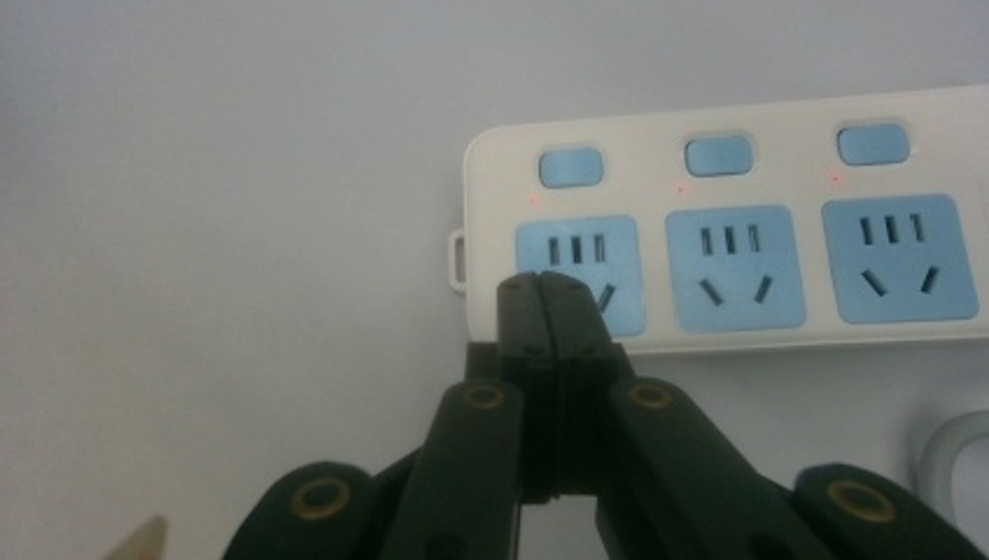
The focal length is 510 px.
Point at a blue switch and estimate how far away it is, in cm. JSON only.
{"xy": [572, 164], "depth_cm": 14.9}
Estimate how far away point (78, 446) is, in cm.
17.9
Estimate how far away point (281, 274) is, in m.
0.184
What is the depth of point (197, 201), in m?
0.192
